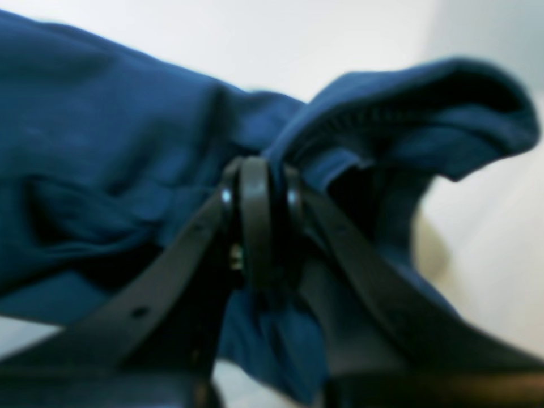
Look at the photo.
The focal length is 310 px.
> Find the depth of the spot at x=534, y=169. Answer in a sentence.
Looking through the camera, the spot at x=534, y=169 is about 28.7 cm away.
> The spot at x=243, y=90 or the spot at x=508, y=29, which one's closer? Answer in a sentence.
Comparing how far the spot at x=508, y=29 and the spot at x=243, y=90 are from the camera, the nearer is the spot at x=243, y=90.
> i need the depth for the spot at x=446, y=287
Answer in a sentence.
Measured from the camera, the spot at x=446, y=287 is 27.4 cm away.
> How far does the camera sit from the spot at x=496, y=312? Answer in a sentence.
The spot at x=496, y=312 appears at a camera distance of 29.4 cm.
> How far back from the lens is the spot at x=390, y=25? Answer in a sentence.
From where the picture was taken, the spot at x=390, y=25 is about 23.1 cm away.
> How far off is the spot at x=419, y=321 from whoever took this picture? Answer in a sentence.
The spot at x=419, y=321 has a depth from the camera of 5.5 cm.
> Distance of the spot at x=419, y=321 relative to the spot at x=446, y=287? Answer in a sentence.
In the real scene, the spot at x=446, y=287 and the spot at x=419, y=321 are separated by 25.9 cm, point to point.
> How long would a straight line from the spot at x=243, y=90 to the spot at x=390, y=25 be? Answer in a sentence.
distance from the spot at x=243, y=90 to the spot at x=390, y=25 is roughly 12.6 cm
